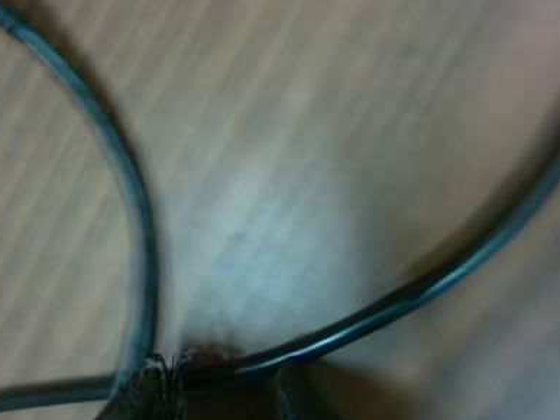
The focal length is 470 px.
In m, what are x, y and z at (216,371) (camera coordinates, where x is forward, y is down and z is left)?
(0.101, 0.035, 0.014)

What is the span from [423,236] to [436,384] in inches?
1.13

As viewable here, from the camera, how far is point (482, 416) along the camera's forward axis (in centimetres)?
9.3

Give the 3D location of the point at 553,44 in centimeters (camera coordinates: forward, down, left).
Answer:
(9.7, -3.2, -5.3)

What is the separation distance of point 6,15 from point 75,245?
0.07m

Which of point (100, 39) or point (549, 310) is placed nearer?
point (549, 310)

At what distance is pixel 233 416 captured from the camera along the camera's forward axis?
99 mm

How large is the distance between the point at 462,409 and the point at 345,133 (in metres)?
0.06

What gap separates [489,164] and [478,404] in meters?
0.05

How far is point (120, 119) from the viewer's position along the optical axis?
112mm

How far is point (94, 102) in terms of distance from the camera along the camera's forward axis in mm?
113

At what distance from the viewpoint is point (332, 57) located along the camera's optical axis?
105mm

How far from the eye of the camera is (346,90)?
0.10 m

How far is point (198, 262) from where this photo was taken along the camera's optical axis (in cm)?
10.5

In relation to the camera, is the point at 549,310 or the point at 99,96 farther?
the point at 99,96

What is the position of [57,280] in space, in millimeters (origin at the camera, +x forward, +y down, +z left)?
(111, 17, 55)

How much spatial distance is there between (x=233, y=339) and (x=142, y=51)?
73mm

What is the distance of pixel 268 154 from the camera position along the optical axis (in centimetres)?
10.5

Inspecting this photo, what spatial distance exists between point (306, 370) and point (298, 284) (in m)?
0.02

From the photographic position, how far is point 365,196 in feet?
0.33
